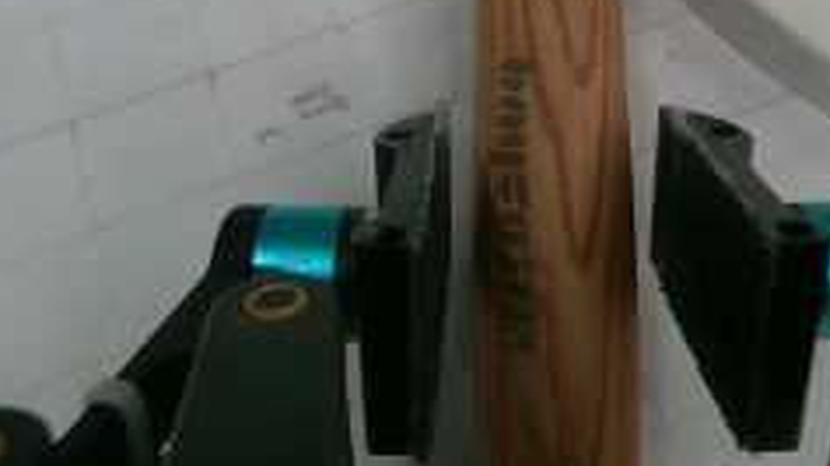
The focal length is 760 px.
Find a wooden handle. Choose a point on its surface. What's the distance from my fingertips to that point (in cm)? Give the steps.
Where the fingertips would meet: pixel (537, 190), depth ≈ 11.2 cm
Wooden handle: pixel (555, 236), depth ≈ 8.0 cm
Forward = object depth − fingertip depth = 8.0 − 11.2 = -3.2 cm
Right of the fingertips ≈ -0.1 cm
Down from the fingertips ≈ 0.3 cm
Total distance = √(forward² + right² + down²) = √((-3.2)² + (-0.1)² + 0.3²) = 3.2 cm
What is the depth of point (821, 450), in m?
0.107
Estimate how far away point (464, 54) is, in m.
0.127
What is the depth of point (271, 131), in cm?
12.4
